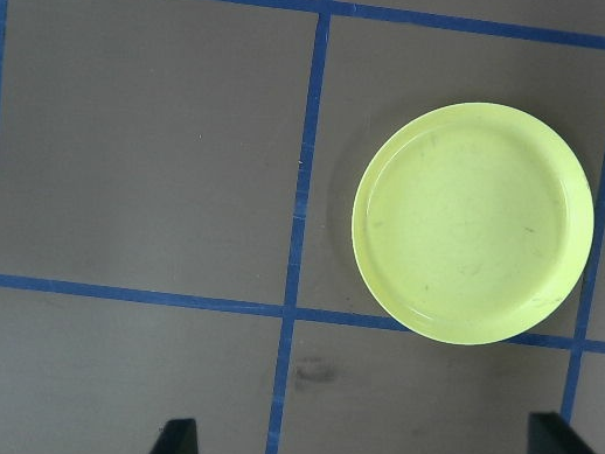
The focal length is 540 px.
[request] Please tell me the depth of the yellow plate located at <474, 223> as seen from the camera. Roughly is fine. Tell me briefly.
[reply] It's about 42 centimetres away.
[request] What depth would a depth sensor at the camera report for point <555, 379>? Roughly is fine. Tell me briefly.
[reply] Estimated at 44 centimetres.
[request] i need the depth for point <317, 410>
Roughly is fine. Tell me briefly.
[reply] 44 centimetres from the camera.
